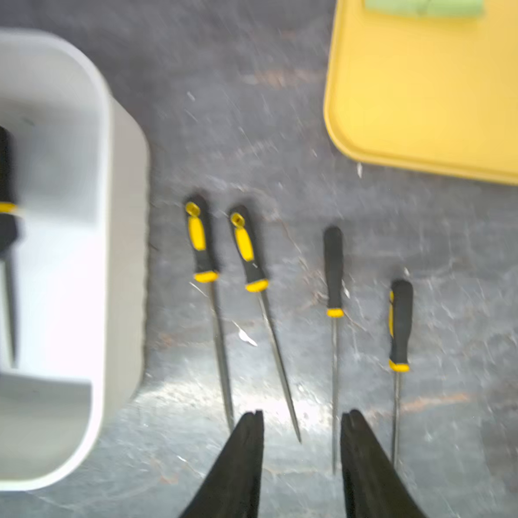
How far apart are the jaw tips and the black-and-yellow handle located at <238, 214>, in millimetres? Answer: 150 mm
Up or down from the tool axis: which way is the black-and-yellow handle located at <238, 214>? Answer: up
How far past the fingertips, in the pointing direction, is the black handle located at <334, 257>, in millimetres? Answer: 127 mm
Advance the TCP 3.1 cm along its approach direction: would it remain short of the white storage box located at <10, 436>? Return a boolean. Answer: true
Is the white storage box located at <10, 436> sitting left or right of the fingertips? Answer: left
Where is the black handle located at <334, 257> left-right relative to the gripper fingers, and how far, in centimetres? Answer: 2.2 cm to the right
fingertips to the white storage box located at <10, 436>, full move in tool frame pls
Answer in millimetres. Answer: 198 mm to the left, 101 mm down, 62 mm forward
